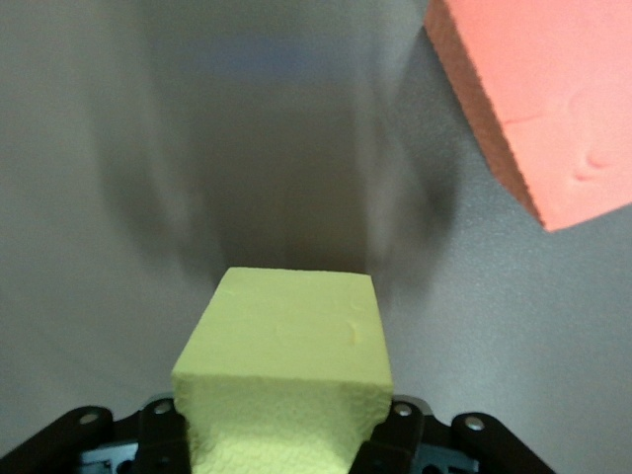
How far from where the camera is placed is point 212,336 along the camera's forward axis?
0.372 ft

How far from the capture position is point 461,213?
144mm

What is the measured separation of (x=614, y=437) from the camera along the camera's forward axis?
16.6 cm

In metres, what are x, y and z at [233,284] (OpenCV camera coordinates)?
(-0.031, 0.016, 0.140)

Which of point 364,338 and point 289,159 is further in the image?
point 289,159

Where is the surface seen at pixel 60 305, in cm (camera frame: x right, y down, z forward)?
(-14.3, 3.6, 21.0)

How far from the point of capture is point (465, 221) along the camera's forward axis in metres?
0.145

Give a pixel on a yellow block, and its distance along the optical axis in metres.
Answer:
(286, 370), 0.101 metres

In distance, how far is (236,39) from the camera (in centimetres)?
13.9

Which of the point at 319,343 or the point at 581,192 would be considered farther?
the point at 319,343

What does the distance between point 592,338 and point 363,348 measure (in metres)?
0.104

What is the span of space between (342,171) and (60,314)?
180mm

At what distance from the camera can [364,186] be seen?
0.487 ft

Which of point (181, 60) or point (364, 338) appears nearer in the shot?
point (364, 338)

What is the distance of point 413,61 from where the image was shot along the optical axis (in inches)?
5.07

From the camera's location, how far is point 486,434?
0.102 meters

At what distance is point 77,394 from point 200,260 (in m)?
0.142

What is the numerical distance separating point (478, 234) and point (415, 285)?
3.3cm
